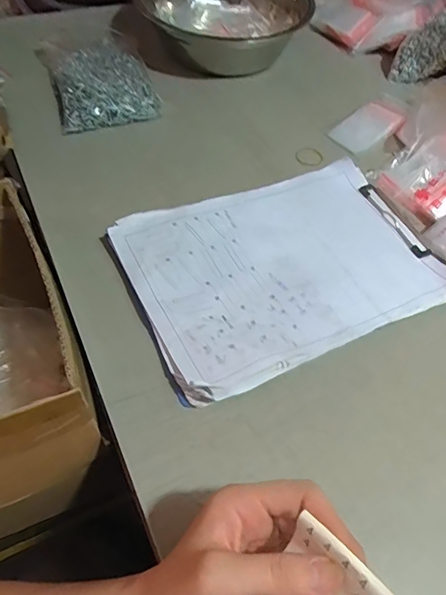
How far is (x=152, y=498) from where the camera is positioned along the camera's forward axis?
34.4 centimetres

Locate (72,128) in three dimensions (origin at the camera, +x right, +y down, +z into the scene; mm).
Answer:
(-177, -198, 580)

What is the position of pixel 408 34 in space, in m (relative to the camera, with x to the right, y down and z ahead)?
(0.266, -0.375, 0.687)

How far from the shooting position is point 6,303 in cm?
54.9

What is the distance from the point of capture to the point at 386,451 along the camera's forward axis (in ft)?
1.229

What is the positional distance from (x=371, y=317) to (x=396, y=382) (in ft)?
0.211

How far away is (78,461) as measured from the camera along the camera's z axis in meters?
0.410

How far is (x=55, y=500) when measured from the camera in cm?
46.6

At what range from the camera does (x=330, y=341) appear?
415 millimetres

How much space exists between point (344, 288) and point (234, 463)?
197 millimetres

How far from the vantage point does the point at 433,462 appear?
368mm

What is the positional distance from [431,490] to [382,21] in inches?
25.92

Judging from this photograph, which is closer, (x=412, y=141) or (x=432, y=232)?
(x=432, y=232)

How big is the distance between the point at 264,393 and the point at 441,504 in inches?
6.30

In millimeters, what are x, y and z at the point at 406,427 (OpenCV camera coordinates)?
(155, 110, 387)

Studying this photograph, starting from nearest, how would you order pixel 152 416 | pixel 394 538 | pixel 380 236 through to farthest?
pixel 394 538 < pixel 152 416 < pixel 380 236

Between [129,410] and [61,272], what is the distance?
6.43 inches

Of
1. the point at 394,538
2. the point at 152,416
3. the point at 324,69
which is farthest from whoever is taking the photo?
the point at 324,69

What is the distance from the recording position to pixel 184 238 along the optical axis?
47.6 cm

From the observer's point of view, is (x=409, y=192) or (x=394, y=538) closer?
(x=394, y=538)

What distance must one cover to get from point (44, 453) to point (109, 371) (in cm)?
8.3

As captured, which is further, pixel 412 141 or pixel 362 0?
pixel 362 0

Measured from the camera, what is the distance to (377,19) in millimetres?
703
